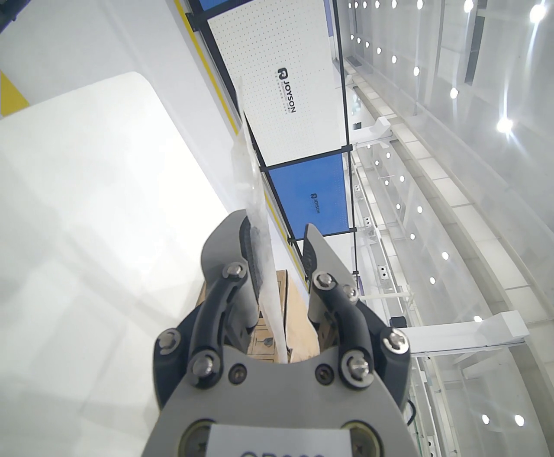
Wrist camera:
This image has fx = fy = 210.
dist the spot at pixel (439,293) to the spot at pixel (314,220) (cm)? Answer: Looks like 562.3 centimetres.
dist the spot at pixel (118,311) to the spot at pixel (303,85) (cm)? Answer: Looks like 222.7 centimetres.
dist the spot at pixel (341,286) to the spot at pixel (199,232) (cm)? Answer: Looks like 36.6 centimetres.
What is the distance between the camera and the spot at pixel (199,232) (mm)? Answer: About 400 millimetres from the camera.
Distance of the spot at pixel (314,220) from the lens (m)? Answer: The spot at pixel (314,220) sits about 3.154 metres away.
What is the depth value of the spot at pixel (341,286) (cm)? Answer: Close to 8.6 centimetres.
